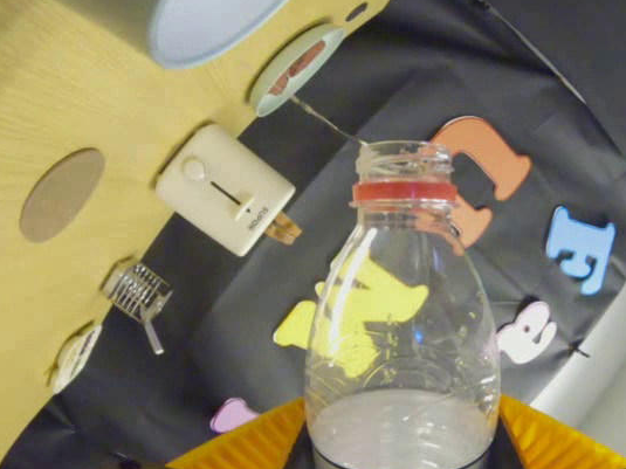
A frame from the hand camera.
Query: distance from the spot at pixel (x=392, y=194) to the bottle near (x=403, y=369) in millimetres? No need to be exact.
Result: Around 53 millimetres.
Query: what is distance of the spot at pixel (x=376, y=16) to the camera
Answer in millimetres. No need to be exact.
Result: 764 millimetres, roughly.
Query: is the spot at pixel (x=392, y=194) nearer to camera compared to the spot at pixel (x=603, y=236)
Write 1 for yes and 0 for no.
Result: 1
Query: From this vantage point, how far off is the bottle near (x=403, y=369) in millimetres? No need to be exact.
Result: That's 90 millimetres.
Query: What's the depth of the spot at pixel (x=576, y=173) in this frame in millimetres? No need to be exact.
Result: 945 millimetres, roughly.
